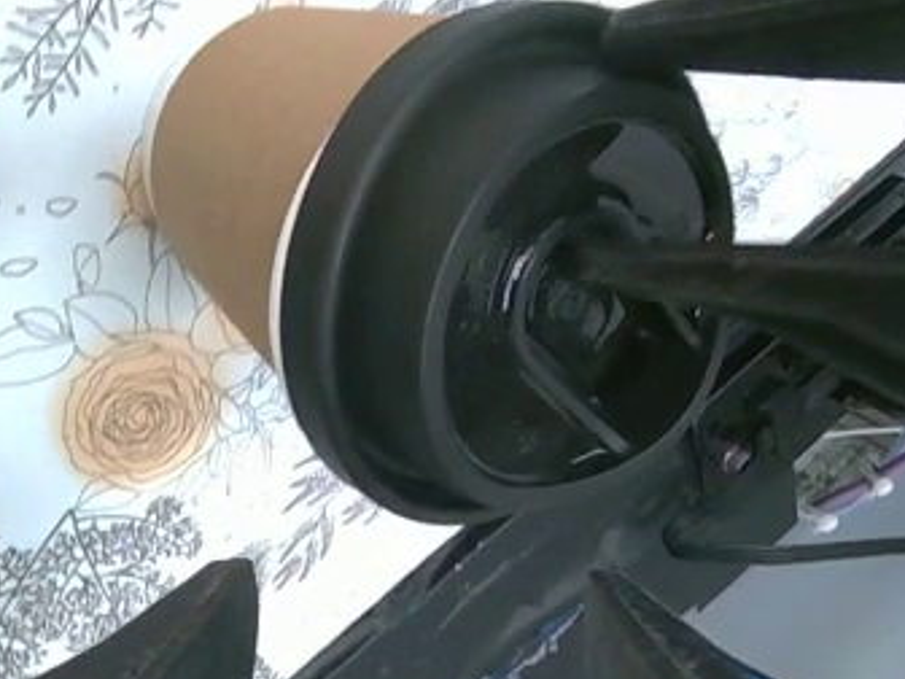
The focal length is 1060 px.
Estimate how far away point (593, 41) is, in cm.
15.5
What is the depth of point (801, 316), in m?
0.137
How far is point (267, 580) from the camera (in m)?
0.302
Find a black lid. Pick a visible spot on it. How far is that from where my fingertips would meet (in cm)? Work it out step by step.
Where the fingertips would meet: pixel (416, 590), depth ≈ 14.9 cm
Black lid: pixel (467, 383), depth ≈ 15.8 cm
Forward = object depth - fingertip depth = 15.8 - 14.9 = 0.9 cm
Right of the fingertips ≈ 0.8 cm
Down from the fingertips ≈ -3.0 cm
Straight-line distance = sqrt(forward^2 + right^2 + down^2) = sqrt(0.9^2 + 0.8^2 + (-3.0)^2) = 3.2 cm
